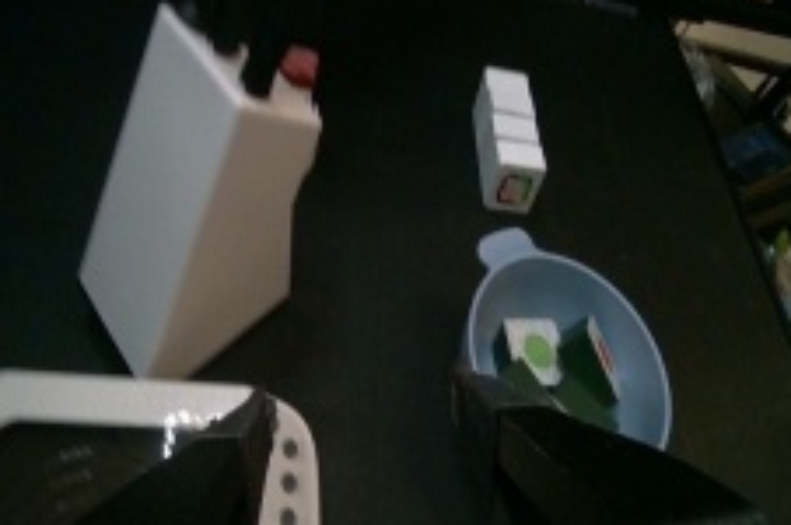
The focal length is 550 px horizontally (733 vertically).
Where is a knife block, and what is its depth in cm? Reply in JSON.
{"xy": [190, 239], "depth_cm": 26.8}
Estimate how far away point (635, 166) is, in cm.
48.5
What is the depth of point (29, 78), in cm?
42.0
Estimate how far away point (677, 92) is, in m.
0.544
